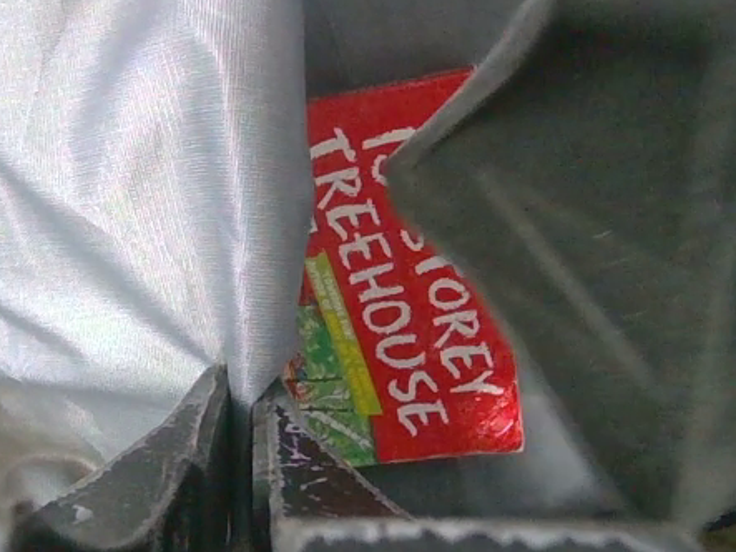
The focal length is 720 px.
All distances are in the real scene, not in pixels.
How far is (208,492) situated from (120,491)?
1.0 centimetres

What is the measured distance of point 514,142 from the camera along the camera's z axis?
25.2cm

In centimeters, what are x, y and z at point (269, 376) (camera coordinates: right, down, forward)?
(-1.8, 1.8, 12.7)

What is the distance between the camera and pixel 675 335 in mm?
259

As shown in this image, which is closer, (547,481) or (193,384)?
(193,384)

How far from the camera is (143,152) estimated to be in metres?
0.137

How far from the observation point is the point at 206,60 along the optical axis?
13.0 centimetres

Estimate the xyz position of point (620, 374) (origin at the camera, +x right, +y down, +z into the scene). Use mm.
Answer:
(88, 35, 265)

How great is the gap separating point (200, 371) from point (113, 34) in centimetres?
7.2

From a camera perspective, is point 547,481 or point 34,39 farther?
point 547,481

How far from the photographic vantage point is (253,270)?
12.6 cm

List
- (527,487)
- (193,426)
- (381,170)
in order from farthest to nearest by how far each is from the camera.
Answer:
(527,487)
(381,170)
(193,426)

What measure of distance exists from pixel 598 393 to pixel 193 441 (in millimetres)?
201

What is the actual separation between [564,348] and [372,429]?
74 millimetres

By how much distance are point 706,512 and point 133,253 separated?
0.231m

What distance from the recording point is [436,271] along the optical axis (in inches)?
9.69

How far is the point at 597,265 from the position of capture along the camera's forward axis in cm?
25.9

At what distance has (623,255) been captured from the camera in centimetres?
25.7

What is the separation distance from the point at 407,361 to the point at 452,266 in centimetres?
3.6

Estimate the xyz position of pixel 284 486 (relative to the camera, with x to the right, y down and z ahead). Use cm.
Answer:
(-1.0, 2.5, 8.3)

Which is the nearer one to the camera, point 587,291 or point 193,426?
point 193,426

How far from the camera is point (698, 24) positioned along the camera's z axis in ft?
0.781

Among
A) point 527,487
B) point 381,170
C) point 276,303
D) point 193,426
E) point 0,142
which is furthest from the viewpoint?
point 527,487
